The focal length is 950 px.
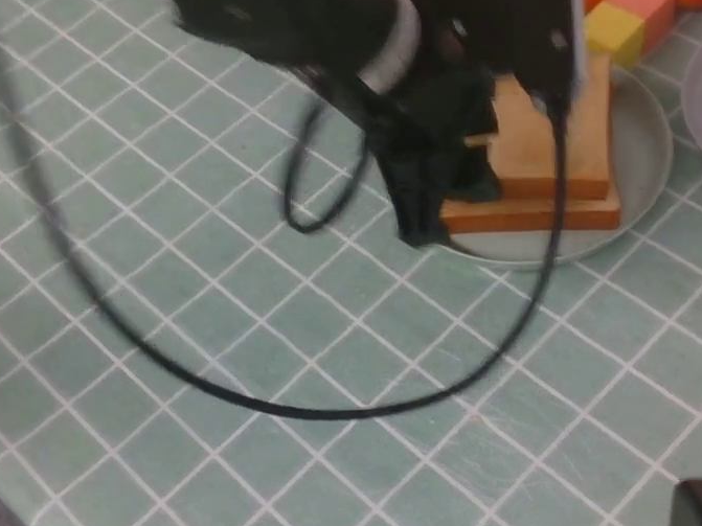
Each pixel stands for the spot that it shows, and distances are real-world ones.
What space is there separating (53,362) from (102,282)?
0.213 ft

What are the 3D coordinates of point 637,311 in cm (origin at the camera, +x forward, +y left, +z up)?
(57.2, -17.4, -2.9)

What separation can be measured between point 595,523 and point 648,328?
0.128 m

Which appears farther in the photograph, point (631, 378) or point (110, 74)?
point (110, 74)

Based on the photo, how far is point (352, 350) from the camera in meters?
0.589

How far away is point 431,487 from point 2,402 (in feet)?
0.933

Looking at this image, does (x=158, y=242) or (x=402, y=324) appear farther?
(x=158, y=242)

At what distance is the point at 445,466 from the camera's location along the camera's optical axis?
0.532 meters

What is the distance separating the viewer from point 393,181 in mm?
463

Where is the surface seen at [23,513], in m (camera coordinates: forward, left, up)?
(0.561, 0.194, -0.149)

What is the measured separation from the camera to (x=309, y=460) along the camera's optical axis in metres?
0.549

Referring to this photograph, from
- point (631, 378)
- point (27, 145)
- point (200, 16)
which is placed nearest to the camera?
point (200, 16)

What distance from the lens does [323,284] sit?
0.622m

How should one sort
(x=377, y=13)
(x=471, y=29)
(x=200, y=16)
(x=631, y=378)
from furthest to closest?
(x=631, y=378) → (x=471, y=29) → (x=377, y=13) → (x=200, y=16)

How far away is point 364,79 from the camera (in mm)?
408

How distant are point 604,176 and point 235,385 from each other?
0.259 meters

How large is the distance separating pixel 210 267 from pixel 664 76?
0.346 metres

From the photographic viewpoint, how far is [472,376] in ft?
1.850

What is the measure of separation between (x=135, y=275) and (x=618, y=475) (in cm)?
34.4

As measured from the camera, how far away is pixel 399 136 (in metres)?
0.443

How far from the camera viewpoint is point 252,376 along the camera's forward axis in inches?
23.24

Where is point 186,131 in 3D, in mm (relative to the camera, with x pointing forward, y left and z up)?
(730, 124, 99)

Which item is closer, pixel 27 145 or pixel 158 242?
pixel 158 242
